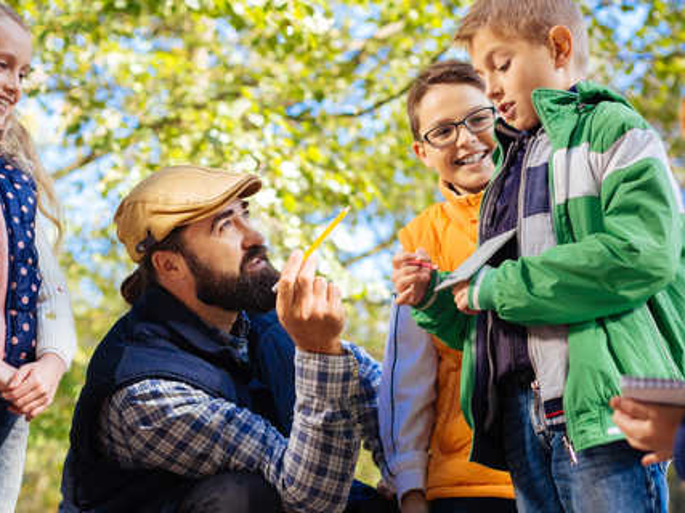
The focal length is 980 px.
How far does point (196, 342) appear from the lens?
307 centimetres

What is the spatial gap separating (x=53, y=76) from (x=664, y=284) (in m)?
6.78

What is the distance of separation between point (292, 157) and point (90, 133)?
1.65 metres

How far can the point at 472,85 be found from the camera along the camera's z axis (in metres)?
3.24

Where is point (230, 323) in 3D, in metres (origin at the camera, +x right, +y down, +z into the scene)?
(-0.38, 0.23, 3.37)

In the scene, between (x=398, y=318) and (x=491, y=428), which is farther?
(x=398, y=318)

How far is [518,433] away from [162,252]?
1.56m

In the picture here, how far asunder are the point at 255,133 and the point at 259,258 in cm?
370

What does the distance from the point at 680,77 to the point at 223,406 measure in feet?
23.2

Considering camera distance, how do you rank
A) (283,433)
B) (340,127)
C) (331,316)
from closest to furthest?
(331,316) → (283,433) → (340,127)

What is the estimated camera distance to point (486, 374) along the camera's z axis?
2.38 metres

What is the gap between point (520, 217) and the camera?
7.79ft

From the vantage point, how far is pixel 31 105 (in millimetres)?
9349

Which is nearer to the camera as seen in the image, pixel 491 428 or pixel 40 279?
pixel 491 428

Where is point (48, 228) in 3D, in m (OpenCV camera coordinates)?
(-1.04, -0.10, 3.50)

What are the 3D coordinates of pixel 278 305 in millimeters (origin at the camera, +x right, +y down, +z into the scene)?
(-166, 127, 2543)

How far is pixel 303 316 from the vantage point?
2.54 m

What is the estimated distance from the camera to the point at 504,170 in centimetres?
255

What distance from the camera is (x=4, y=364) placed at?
113 inches

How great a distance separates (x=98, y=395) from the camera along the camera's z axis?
2.91m

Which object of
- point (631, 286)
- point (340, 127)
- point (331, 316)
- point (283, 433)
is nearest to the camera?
point (631, 286)

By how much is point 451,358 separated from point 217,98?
18.3 ft
